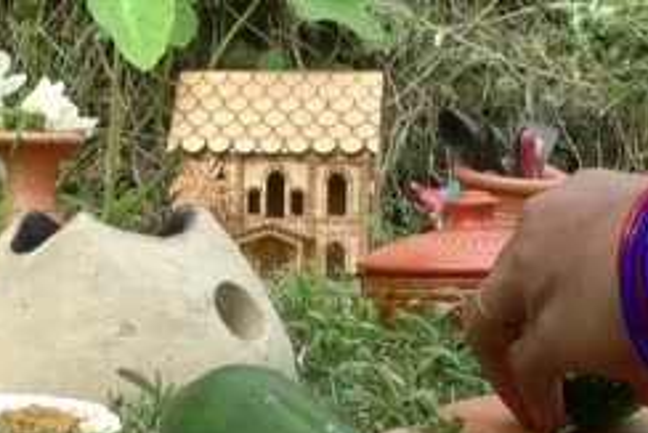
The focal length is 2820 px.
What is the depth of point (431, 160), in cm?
152.0
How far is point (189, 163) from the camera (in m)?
1.426
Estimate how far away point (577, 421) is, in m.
0.797
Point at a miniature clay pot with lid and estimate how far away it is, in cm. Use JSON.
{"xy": [439, 259], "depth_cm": 107.9}
